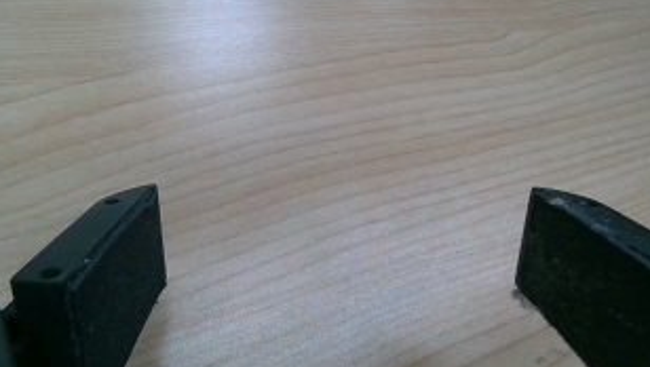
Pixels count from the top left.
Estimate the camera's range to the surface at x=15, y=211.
Approximately 11.1 cm.
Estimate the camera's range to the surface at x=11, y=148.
Approximately 12.1 cm.
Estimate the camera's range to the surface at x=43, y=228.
Approximately 11.0 cm.
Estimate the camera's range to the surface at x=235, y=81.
Approximately 15.7 cm.
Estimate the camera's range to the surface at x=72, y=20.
Approximately 15.7 cm.
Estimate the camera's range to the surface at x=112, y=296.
Approximately 6.9 cm.
